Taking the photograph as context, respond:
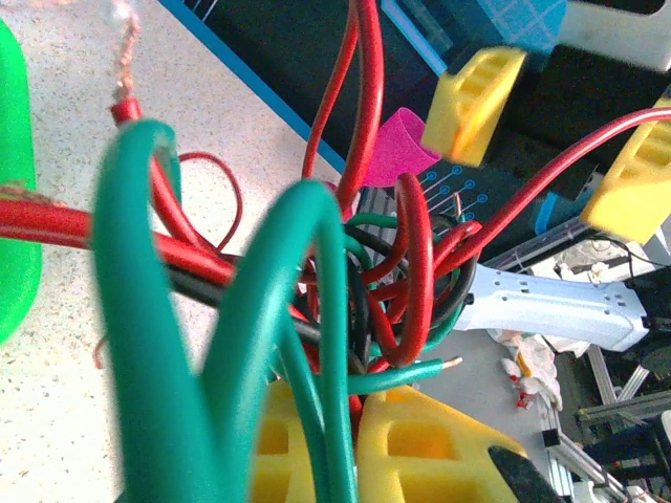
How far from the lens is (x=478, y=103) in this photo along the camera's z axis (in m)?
0.172

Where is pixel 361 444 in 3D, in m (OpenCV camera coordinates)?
(0.004, 0.030, 0.064)

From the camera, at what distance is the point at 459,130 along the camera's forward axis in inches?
6.60

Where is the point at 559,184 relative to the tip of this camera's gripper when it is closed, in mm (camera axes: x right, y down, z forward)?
(116, -69, 119)

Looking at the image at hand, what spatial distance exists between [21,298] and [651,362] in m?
0.538

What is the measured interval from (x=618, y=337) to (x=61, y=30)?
65.4 cm

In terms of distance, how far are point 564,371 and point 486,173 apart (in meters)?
3.250

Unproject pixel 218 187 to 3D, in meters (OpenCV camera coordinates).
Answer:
(-0.133, -0.073, 0.466)

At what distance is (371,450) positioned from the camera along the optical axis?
0.204ft

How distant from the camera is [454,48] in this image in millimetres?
574

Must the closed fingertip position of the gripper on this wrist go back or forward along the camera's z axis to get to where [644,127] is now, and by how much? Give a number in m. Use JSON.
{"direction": "forward", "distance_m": 0.064}

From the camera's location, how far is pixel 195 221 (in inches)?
16.57

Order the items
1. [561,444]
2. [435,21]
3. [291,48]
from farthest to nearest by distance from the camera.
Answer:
[561,444] > [291,48] > [435,21]

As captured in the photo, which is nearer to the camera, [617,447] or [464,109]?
[464,109]

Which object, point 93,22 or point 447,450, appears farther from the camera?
point 93,22

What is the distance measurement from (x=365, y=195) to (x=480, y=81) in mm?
511

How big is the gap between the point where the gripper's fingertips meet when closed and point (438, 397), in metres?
0.527

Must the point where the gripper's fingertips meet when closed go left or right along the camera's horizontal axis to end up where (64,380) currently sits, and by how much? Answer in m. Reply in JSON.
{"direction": "left", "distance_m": 0.187}

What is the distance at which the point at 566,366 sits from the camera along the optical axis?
3365 mm

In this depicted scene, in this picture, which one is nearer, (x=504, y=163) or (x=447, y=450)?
(x=447, y=450)

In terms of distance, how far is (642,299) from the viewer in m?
0.432

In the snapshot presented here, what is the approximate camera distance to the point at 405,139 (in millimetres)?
498

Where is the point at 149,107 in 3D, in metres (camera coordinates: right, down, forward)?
(-0.206, -0.159, 0.449)

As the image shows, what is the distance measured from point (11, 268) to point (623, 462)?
3200mm

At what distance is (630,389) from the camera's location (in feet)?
10.071

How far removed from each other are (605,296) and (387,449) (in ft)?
1.505

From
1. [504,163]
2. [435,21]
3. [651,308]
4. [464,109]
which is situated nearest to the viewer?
[464,109]
